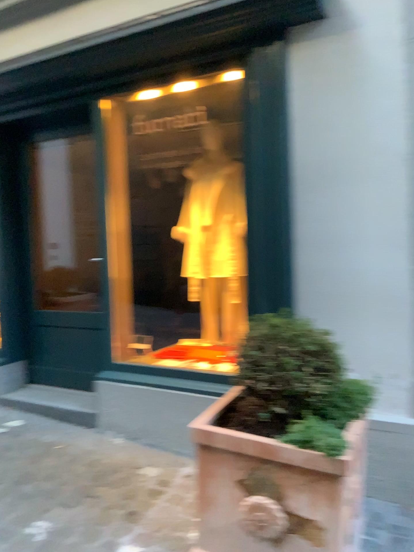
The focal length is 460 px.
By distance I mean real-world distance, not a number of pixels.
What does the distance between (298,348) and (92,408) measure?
69.1 inches

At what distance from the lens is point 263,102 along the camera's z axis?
7.58 ft

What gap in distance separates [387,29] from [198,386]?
2031mm

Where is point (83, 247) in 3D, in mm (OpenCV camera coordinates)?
(-773, -175, 2901)

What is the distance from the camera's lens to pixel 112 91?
283cm

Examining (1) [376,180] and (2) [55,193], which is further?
(2) [55,193]

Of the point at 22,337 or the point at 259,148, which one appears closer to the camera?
the point at 259,148

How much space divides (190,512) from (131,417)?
1059mm

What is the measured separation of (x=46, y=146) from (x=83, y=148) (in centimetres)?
81

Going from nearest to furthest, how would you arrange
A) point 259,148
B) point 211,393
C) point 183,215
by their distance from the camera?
point 259,148
point 211,393
point 183,215

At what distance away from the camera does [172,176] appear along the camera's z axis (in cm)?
333

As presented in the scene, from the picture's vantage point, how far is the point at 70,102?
2.90 m

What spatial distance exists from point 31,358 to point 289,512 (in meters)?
2.64

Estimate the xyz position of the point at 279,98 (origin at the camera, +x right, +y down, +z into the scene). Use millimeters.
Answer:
(359, -884, 2292)

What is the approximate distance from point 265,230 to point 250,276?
25 centimetres

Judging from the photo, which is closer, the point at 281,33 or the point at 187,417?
the point at 281,33

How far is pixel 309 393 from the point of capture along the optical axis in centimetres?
174

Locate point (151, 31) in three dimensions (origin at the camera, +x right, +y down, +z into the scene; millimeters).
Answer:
(-293, -1283, 2408)

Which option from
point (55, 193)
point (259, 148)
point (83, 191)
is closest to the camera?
point (259, 148)

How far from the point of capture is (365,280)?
2.24 m

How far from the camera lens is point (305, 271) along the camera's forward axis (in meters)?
2.31

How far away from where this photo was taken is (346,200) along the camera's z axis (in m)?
2.24

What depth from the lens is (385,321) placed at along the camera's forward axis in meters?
2.22
